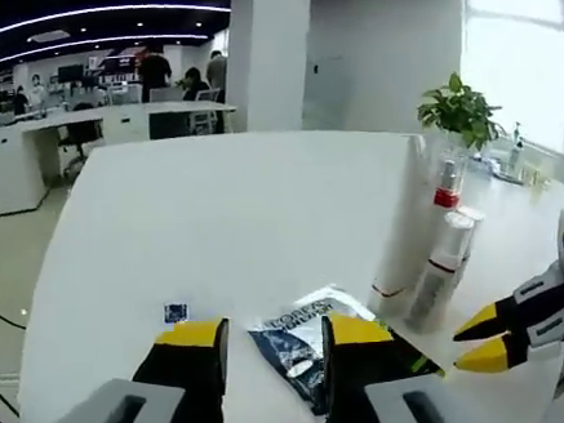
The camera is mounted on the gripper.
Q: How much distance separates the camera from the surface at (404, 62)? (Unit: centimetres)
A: 226.3 centimetres.
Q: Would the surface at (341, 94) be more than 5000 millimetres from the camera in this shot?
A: No.
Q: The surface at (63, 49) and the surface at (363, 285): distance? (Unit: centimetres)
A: 624.2 centimetres.
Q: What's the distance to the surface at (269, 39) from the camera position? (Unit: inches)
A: 91.8 inches.
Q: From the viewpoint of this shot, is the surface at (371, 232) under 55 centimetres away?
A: Yes.
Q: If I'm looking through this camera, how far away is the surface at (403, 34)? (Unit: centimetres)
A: 216.1 centimetres.
